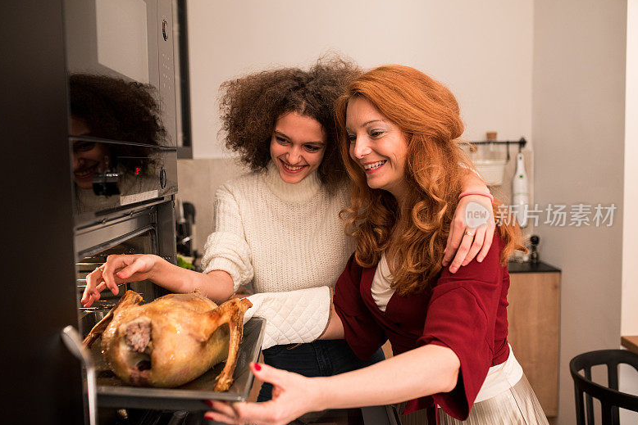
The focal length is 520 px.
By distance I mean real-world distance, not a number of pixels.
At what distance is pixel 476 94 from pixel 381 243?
1870mm

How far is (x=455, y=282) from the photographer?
0.97 meters

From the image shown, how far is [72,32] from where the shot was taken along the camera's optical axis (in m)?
0.54

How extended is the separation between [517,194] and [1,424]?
2.71 meters

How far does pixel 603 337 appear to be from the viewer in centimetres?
215

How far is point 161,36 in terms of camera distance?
87 cm

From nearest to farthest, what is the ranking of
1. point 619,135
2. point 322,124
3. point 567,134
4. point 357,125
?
1. point 357,125
2. point 322,124
3. point 619,135
4. point 567,134

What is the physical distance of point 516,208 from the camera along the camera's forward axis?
2783 millimetres

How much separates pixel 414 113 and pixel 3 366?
882mm

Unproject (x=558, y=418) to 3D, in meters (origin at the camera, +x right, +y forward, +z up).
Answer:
(1.19, 2.58, -1.03)

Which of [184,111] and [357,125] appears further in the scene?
[184,111]

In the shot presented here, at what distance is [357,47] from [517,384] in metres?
2.09

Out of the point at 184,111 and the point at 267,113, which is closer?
the point at 267,113

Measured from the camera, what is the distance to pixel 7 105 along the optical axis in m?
0.46

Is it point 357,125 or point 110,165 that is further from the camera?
point 357,125

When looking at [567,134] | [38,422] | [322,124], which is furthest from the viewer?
[567,134]

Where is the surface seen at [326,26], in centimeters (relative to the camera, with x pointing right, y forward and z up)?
(4, 281, 101)

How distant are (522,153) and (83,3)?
8.74 feet

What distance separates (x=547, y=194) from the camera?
270 cm

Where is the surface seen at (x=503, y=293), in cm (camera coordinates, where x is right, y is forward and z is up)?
(41, 114, -18)

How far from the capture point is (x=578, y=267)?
2364mm

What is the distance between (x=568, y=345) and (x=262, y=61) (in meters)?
2.11

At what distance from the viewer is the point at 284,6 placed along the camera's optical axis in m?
2.79
